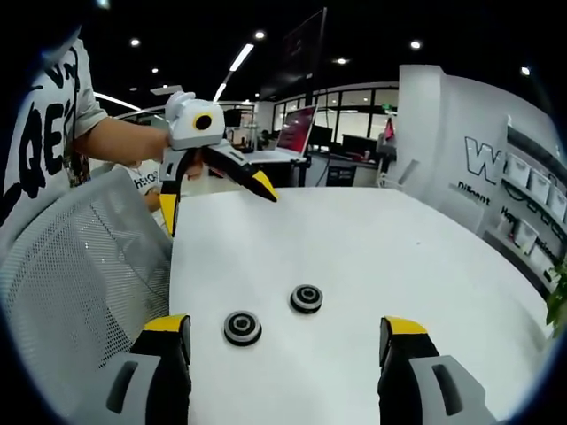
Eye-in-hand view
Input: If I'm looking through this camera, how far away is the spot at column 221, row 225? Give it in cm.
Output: From the look of it, the spot at column 221, row 225 is 41.9 cm from the camera.
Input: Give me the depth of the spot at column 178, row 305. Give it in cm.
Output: The camera depth at the spot at column 178, row 305 is 21.3 cm.
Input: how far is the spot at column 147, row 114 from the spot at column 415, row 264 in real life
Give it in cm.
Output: Measured in 3D, the distance from the spot at column 415, row 264 to the spot at column 147, row 114 is 564.4 cm.
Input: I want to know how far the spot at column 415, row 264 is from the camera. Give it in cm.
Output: The camera's distance to the spot at column 415, row 264 comes out to 35.0 cm.
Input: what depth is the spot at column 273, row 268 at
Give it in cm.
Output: The camera's distance to the spot at column 273, row 268 comes out to 30.9 cm.
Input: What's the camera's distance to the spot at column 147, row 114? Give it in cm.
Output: The spot at column 147, row 114 lies at roughly 320.8 cm from the camera.
